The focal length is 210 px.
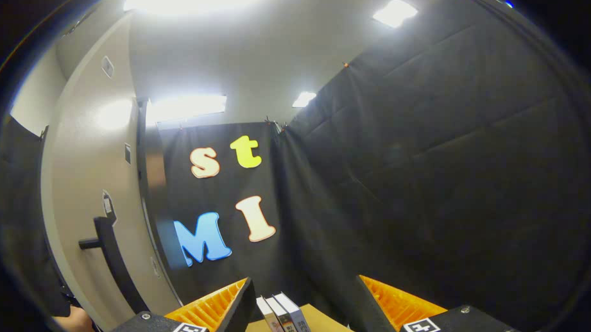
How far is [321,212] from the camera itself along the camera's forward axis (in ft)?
3.356

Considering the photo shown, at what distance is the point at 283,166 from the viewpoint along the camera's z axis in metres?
1.321

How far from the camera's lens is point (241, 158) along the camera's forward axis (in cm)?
134.2

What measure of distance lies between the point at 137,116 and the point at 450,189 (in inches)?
36.75

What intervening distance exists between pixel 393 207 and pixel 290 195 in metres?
0.633

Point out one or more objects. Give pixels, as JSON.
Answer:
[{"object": "open cabinet door", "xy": [83, 209]}]

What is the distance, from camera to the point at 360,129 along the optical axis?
2.869 ft

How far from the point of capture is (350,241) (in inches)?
33.75

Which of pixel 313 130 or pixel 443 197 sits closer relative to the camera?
pixel 443 197

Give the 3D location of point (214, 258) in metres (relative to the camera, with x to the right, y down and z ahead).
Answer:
(-0.426, 0.530, 0.899)

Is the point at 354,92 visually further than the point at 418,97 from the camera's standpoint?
Yes

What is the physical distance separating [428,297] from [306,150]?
3.519 feet

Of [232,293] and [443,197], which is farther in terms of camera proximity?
[443,197]

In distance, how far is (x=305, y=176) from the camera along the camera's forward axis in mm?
1169

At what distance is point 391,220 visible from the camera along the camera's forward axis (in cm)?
71.1

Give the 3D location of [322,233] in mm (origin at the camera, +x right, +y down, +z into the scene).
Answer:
(137, 388, 982)

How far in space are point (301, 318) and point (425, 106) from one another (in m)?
0.842

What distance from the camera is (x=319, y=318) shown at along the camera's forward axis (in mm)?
595
